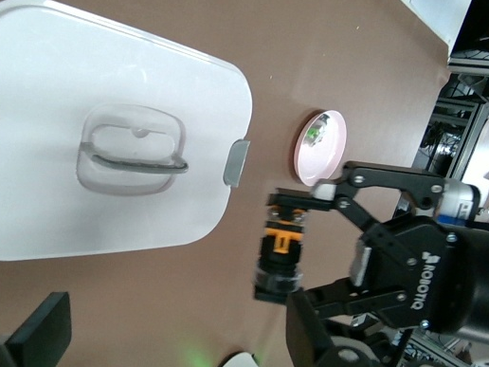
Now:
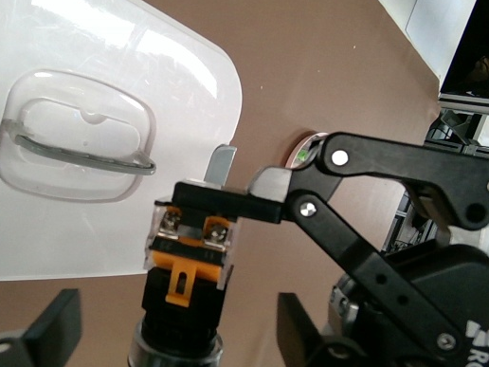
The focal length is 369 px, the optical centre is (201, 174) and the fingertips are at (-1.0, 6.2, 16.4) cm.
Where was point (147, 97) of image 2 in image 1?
[178, 112]
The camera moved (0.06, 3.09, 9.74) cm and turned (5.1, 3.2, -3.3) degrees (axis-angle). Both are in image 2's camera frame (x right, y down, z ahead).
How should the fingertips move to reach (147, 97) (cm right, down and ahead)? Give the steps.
Same point in image 1: (178, 112)
Lens distortion: small
Without the rotation = (178, 112) rotated by (-5.1, -3.2, 3.3) degrees = (160, 143)
Parallax in y = 143 - 97 = 46 px
Pixels from centre = 143 - 174 = -31 px
Depth = (focal length × move down - pixels from centre × move ahead) / parallax = (369 × 3.09 - (-31) × 9.74) / 46 = (1140.21 - (-301.94)) / 46 = 1442.15 / 46 = 31.4 cm
Right of the camera = (x - centre x) × depth / focal length = (147 - 201) × 31.4 / 369 = -4.6 cm
Down from the camera = (y - centre y) × depth / focal length = (97 - 174) × 31.4 / 369 = -6.6 cm
Offset = (right, down, depth) - fingertips = (-4.6, -6.6, 31.4) - (-1.0, 6.2, 16.4) = (-3.6, -12.8, 15.0) cm
Is that point where the fingertips would close? no
